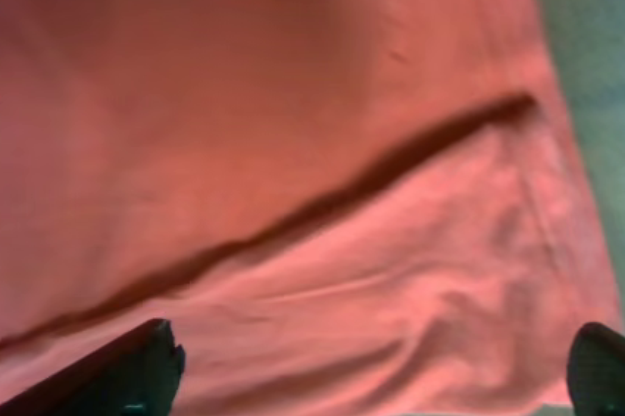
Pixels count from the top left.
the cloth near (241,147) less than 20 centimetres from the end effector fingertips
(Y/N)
Y
